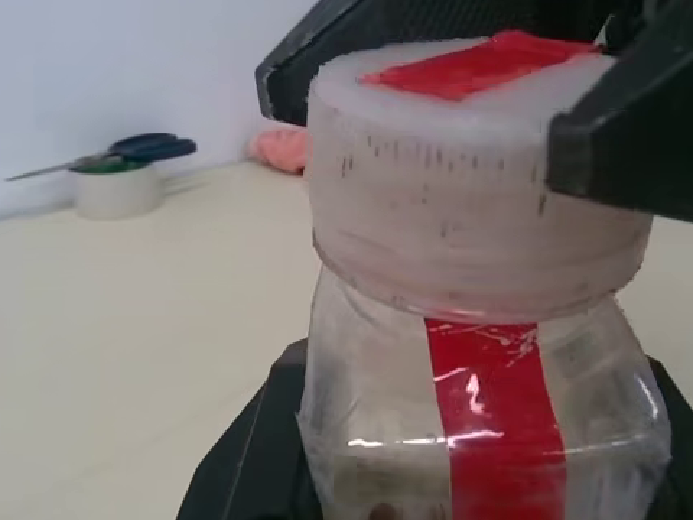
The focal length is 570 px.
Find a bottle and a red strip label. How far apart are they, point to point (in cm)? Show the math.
Bottle: pixel (484, 425), depth ≈ 5.7 cm
Red strip label: pixel (507, 457), depth ≈ 5.6 cm
Offset across the image ≈ 0.4 cm
Depth offset = 5.7 - 5.6 = 0.1 cm
Total distance = √(offset across the image² + depth offset²) = √(0.4² + 0.1²) = 0.4 cm
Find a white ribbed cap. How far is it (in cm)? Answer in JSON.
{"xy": [439, 218], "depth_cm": 5.6}
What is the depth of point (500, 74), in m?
0.06
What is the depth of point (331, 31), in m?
0.08
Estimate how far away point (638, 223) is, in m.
0.06
